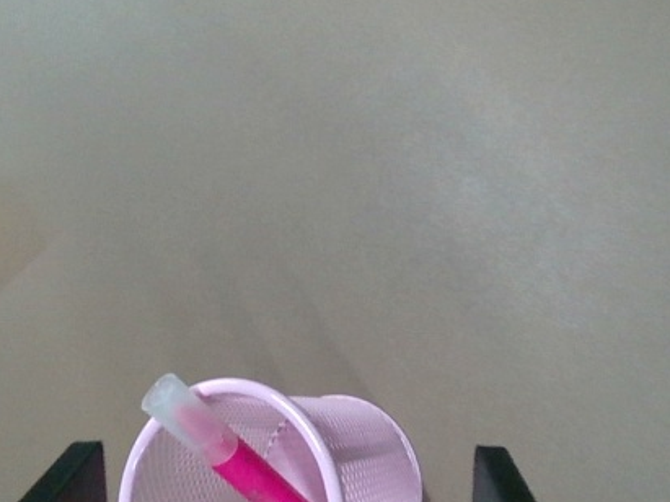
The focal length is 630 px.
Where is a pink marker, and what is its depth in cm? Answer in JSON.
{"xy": [185, 416], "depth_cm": 21.7}
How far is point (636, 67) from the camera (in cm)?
28.0
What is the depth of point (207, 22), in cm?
40.0
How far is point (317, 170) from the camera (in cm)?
34.1
